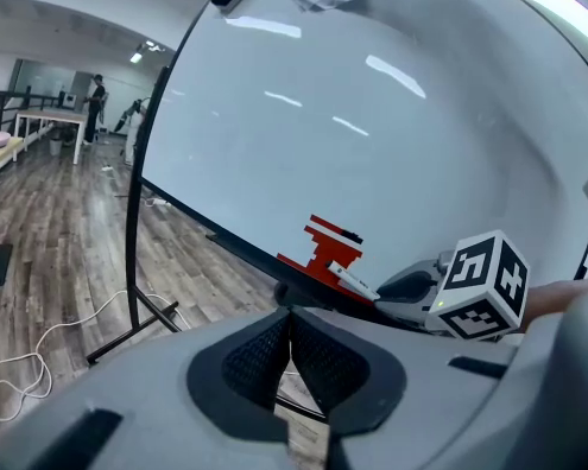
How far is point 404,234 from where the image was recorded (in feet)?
0.879

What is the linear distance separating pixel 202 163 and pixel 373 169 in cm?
33.1

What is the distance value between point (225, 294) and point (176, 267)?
460mm

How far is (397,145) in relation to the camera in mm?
236

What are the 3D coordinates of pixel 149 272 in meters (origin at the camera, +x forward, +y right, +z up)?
(1.106, -1.070, -0.303)

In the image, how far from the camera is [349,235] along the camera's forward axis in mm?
292

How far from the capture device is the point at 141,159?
1.234 feet

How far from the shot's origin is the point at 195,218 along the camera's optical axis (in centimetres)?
37.1

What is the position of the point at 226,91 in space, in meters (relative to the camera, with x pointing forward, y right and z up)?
(0.280, -0.135, 0.286)

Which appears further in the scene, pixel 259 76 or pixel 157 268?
pixel 157 268

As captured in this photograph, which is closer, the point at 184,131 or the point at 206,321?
the point at 184,131

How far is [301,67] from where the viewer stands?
235mm

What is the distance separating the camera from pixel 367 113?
9.21 inches

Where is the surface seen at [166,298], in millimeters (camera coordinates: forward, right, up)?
(1024, -841, -445)

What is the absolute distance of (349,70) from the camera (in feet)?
0.718

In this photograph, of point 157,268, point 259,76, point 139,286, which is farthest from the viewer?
point 157,268

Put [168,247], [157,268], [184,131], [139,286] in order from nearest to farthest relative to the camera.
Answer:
[184,131] → [139,286] → [157,268] → [168,247]

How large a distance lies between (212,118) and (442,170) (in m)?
0.435

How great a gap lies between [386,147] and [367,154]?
3.2 cm

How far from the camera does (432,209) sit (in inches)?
9.68

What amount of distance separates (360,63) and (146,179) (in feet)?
1.864

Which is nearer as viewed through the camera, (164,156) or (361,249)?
(361,249)

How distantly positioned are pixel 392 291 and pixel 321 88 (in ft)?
1.161
